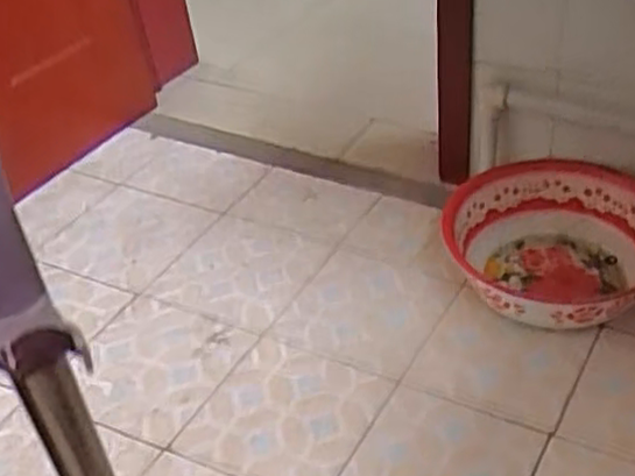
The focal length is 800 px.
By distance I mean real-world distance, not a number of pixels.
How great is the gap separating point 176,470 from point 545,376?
21.86 inches

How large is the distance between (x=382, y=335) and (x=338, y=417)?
17.8cm

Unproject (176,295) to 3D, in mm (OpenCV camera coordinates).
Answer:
(-242, 104, 1467)

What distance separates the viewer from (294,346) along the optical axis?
129.2 cm

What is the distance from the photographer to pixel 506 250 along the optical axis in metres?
1.42

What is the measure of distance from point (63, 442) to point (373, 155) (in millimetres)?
1458

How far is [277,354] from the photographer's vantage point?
129.2 centimetres

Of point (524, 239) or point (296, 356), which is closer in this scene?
point (296, 356)

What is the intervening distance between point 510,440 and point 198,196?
2.724 feet

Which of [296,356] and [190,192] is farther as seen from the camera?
[190,192]

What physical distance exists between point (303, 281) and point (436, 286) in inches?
9.55

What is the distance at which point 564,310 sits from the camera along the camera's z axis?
1186 mm

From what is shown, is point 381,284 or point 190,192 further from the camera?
point 190,192

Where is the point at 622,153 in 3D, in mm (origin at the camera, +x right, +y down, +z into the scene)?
(560, -159, 1434)

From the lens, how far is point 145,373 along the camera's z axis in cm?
135.1

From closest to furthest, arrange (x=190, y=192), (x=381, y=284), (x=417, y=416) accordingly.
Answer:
(x=417, y=416), (x=381, y=284), (x=190, y=192)

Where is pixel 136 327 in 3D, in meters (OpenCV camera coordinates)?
(-0.310, 0.162, 1.469)

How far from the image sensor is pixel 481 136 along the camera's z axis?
1639 mm

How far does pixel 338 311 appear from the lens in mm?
1365

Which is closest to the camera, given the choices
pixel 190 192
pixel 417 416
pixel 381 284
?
pixel 417 416

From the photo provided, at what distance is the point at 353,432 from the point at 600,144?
28.53 inches

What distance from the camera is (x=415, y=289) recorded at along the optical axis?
1.35 meters

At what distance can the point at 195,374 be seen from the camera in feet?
4.28
